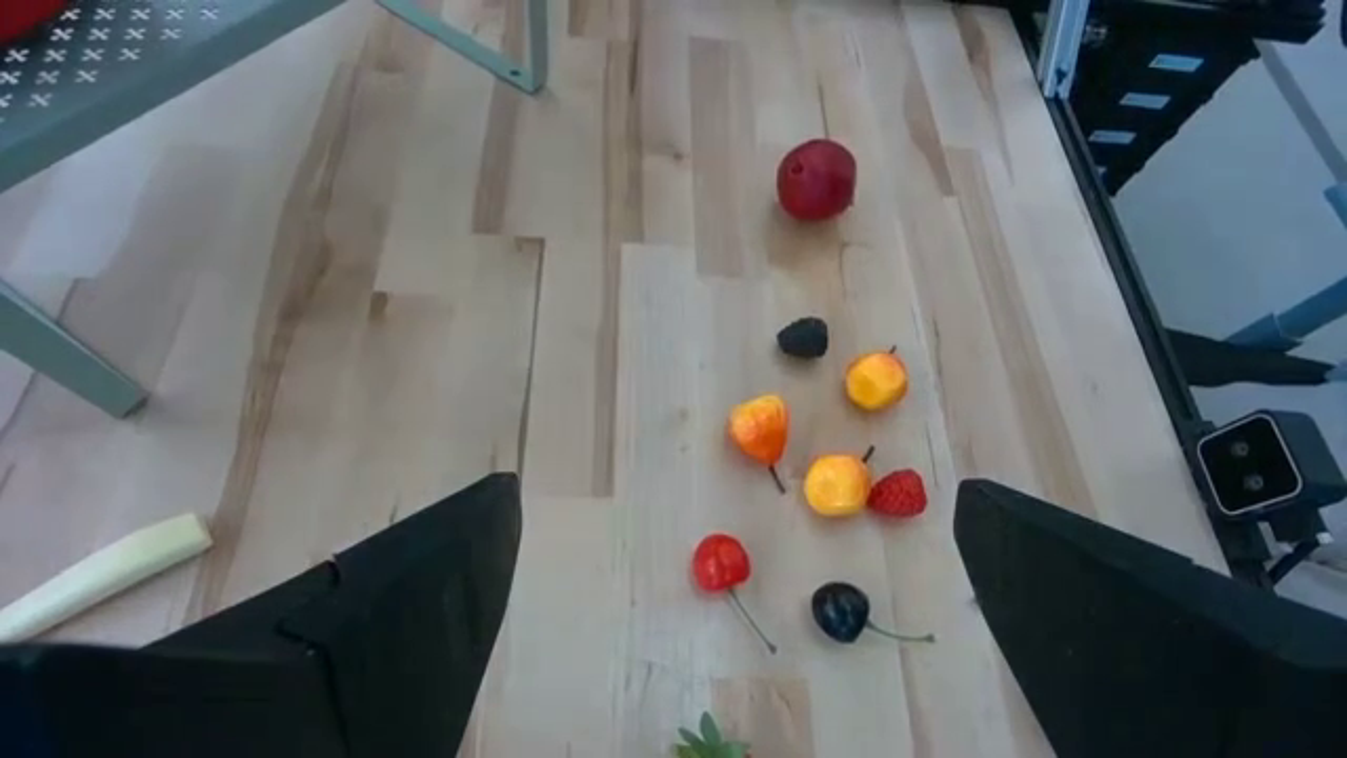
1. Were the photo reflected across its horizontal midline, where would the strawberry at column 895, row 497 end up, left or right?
right
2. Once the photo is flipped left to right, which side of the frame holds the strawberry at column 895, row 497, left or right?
left
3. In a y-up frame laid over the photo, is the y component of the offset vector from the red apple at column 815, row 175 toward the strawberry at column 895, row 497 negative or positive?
negative
